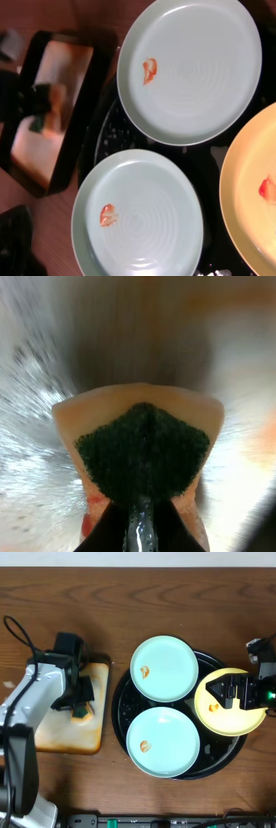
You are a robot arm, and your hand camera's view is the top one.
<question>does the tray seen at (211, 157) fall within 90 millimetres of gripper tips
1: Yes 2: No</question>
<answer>2</answer>
